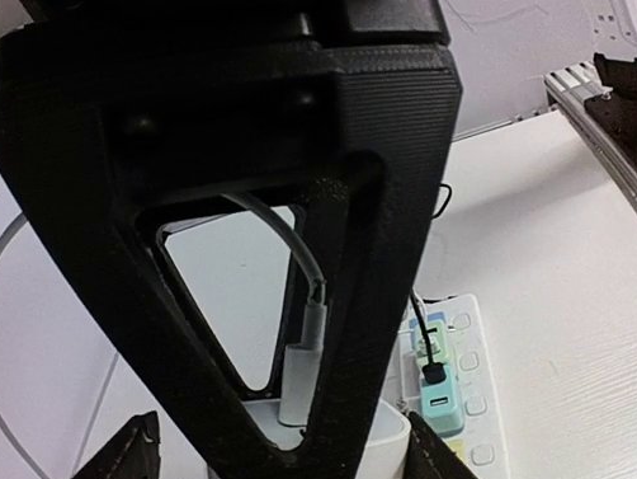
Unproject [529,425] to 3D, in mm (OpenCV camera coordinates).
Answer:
(176, 152, 306)

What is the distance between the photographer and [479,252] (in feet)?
1.500

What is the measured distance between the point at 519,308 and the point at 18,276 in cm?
60.3

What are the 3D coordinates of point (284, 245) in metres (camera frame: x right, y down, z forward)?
(-0.048, 0.009, 0.612)

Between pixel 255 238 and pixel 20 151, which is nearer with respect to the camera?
pixel 20 151

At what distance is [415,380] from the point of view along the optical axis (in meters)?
0.352

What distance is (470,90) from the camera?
1.991 feet

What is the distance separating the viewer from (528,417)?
1.022ft

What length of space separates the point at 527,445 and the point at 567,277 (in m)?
0.172

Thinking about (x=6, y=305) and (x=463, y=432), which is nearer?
(x=463, y=432)

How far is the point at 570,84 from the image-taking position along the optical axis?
564 millimetres

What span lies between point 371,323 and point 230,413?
0.99 inches

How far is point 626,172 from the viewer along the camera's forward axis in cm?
42.3

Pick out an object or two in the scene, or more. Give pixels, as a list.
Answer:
- white cable connector (306,358)

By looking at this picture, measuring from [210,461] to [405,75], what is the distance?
66mm

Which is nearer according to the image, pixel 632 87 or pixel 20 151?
pixel 20 151

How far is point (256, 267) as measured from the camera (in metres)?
0.604

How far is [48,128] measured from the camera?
44 mm
